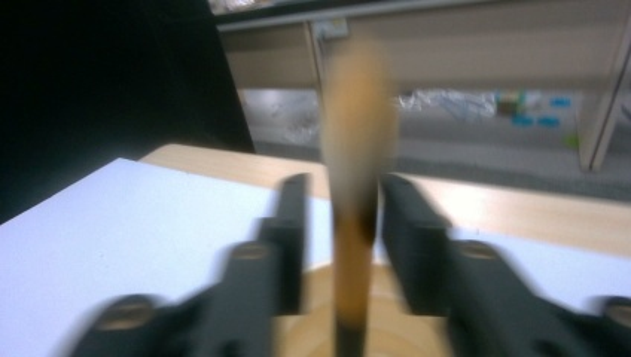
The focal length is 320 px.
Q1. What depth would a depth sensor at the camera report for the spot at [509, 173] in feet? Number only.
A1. 4.6

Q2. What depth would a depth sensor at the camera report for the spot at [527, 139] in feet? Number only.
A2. 5.1

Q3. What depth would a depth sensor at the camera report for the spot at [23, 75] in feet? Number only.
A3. 3.3

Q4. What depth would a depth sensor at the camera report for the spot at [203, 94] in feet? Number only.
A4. 4.6

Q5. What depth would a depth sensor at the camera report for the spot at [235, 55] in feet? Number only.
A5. 6.0

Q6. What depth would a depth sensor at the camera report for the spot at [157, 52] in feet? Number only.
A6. 4.3

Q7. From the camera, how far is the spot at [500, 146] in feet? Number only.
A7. 5.1

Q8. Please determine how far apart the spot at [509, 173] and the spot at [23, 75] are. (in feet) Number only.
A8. 6.0

